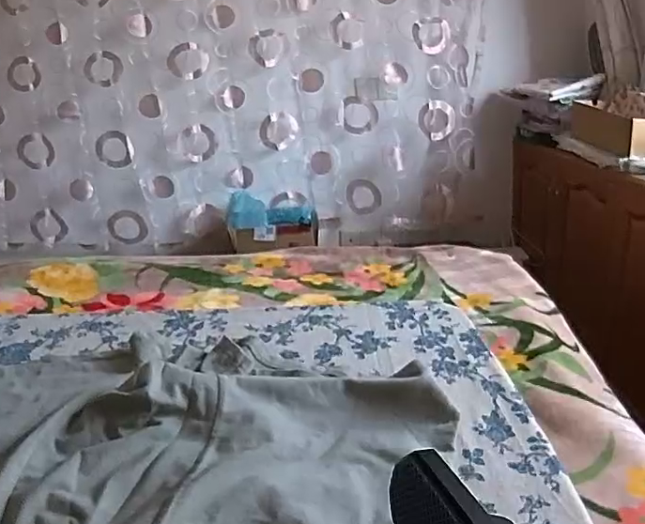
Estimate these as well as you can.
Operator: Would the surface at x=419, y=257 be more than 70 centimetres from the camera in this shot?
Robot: yes
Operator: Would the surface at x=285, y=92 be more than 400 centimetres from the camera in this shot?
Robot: no
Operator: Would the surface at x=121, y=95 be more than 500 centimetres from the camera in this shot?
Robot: no
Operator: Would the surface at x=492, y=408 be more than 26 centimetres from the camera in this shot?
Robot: yes
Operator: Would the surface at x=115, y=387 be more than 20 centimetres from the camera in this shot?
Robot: yes
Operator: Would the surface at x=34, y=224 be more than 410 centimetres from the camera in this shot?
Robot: no
